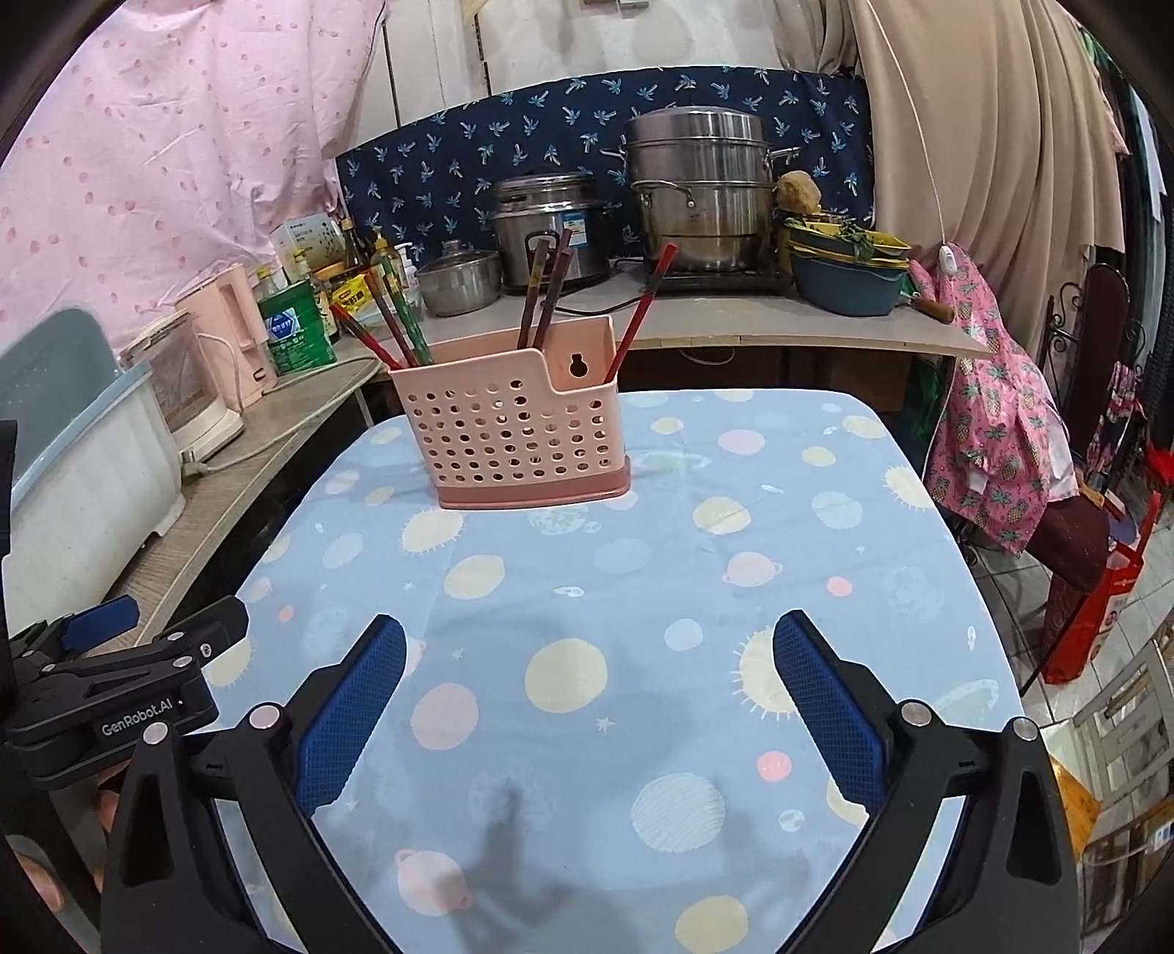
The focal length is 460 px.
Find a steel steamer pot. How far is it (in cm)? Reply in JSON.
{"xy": [698, 164], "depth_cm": 61.1}
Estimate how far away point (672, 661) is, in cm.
26.7
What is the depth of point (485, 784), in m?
0.217
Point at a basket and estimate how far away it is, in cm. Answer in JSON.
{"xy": [511, 428], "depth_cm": 36.3}
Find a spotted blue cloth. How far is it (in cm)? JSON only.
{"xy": [588, 763], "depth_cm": 22.2}
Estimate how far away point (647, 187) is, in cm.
68.1
